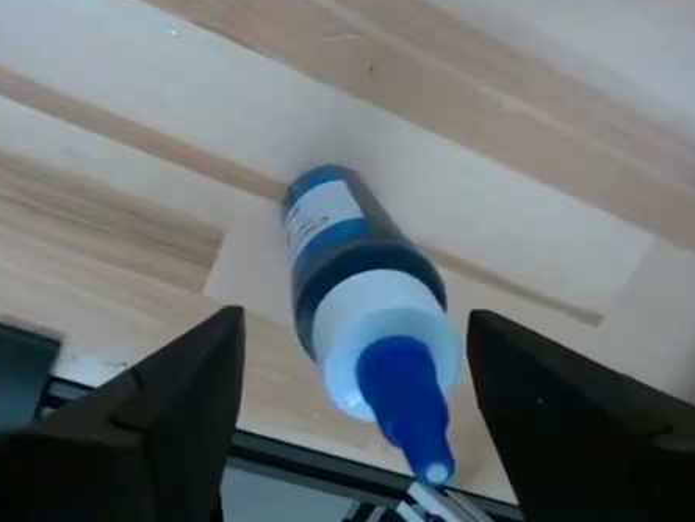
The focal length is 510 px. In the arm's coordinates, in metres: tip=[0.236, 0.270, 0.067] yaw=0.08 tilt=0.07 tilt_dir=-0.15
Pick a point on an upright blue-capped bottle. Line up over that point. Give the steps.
Upright blue-capped bottle: at (360, 279)
Where the gripper would land: (360, 329)
Error right in the picture ≈ -0.001 m
Error up in the picture ≈ 0.013 m
Picture right, in the arm's axes = (cos(yaw), sin(yaw)) = (cos(0.08), sin(0.08)) = (0.997, 0.080)
Picture up, in the arm's axes = (-sin(yaw), cos(yaw)) = (-0.080, 0.997)
Move = error right × picture right + error up × picture up = -0.001 × (0.997, 0.080) + 0.013 × (-0.080, 0.997) = (-0.002, 0.013) m
New position = tip + move = (0.236, 0.270) + (-0.002, 0.013) = (0.234, 0.283) m
Length of the move = √((-0.002)² + 0.013²) = 0.013 m
Lined up before moving (within 0.02 m)? 0.013 < 0.02, so yes
